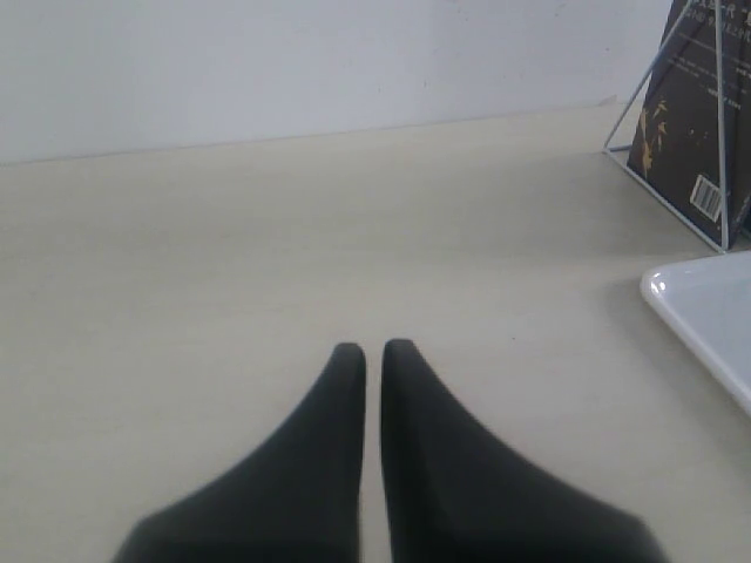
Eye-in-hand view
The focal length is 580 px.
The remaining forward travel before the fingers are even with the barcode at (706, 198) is 352 mm.
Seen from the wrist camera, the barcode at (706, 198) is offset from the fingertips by 265 mm right.
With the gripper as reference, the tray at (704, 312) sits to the right.
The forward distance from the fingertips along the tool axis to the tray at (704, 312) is 249 mm.
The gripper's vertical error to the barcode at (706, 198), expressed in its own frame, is 49 mm down.
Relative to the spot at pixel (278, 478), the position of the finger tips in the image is higher.
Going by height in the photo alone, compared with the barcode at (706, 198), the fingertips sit lower.
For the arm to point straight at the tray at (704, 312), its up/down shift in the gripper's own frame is 100 mm down.
